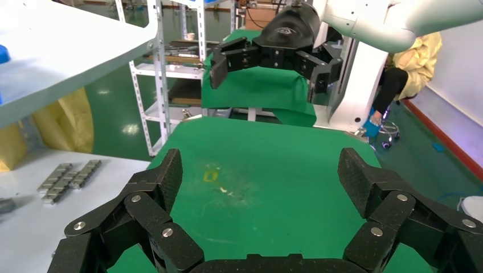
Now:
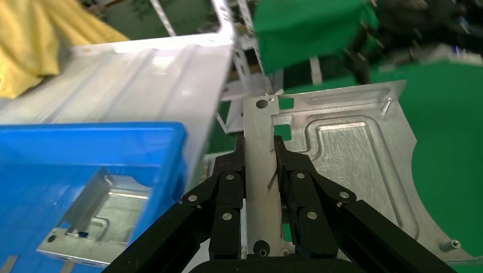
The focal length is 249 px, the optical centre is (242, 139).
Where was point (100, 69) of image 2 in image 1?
out of view
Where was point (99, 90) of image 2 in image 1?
out of view
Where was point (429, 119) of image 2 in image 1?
[304, 172]
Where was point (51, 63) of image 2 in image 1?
out of view
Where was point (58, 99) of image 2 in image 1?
out of view
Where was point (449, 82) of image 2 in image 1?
[330, 148]
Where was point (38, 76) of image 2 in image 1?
out of view
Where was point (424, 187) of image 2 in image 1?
[276, 227]
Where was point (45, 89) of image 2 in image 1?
out of view
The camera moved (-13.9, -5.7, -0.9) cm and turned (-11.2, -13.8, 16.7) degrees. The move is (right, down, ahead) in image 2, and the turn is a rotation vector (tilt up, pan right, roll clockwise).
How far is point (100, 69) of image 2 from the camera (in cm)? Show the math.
In image 1: out of view, so can't triangulate
Depth ≈ 54.6 cm
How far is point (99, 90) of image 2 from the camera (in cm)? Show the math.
In image 1: out of view, so can't triangulate
Depth ≈ 49.1 cm
